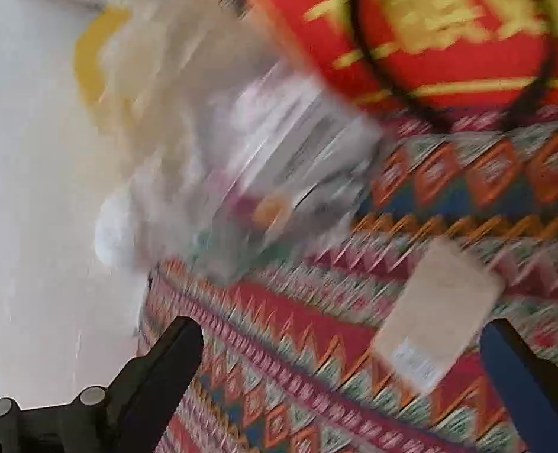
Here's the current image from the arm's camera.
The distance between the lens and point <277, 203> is 0.276 m.
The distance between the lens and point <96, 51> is 0.570 m.
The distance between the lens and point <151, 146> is 0.312 m.
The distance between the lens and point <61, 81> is 0.660 m.
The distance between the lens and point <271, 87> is 0.267 m.
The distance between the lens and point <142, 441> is 0.072 m.
